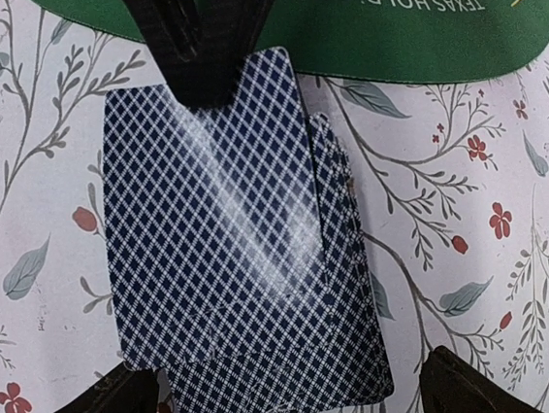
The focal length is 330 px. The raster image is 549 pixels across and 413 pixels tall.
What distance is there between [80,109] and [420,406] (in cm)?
18.3

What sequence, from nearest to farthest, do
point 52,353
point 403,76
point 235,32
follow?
point 235,32
point 52,353
point 403,76

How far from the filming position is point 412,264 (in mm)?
120

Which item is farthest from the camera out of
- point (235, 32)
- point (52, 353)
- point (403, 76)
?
point (403, 76)

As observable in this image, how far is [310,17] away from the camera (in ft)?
0.411

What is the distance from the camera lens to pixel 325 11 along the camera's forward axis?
12.7 cm

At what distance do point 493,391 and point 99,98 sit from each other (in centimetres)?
15.7

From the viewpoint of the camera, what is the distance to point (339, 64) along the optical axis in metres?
0.125

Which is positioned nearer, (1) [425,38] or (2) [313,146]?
(2) [313,146]

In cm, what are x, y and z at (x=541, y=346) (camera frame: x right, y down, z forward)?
(14.3, 7.6, 12.6)

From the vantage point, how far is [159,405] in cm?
10.0

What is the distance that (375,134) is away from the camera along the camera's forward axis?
0.409 feet

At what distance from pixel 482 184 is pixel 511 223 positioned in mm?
26

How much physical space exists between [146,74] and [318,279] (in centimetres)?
9.7

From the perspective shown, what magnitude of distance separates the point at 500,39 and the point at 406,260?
0.146m

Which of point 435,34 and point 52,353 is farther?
point 435,34

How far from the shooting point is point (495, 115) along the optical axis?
13.7 centimetres

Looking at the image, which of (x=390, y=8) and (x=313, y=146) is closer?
(x=313, y=146)

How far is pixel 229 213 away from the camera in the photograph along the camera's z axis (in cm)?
8.8

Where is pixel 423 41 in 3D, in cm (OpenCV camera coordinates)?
(7.1, -7.9, 13.3)

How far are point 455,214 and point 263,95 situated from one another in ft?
0.309

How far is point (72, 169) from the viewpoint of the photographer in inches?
4.17

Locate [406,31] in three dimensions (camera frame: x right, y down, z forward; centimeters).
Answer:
(6.2, -8.2, 13.2)
